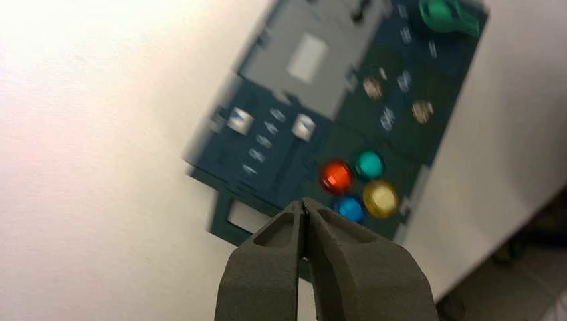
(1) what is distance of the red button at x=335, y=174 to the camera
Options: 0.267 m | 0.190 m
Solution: 0.267 m
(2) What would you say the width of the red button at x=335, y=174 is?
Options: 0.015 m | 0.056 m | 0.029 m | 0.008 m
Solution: 0.029 m
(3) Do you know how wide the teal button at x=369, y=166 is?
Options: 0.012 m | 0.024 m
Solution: 0.024 m
